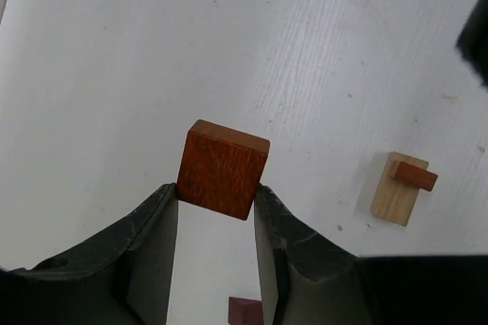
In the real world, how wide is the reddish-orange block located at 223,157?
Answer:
About 2.9 centimeters
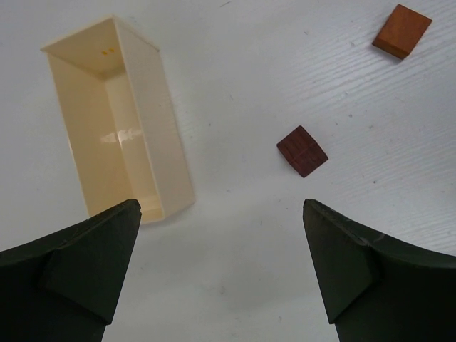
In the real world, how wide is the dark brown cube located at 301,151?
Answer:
About 3.9 centimeters
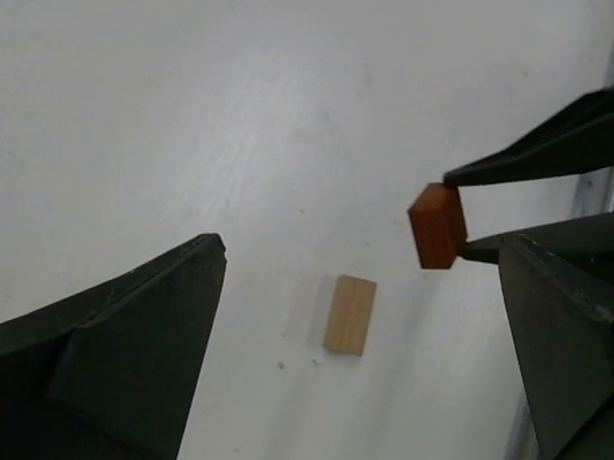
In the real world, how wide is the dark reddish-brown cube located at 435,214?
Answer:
About 2.3 centimeters
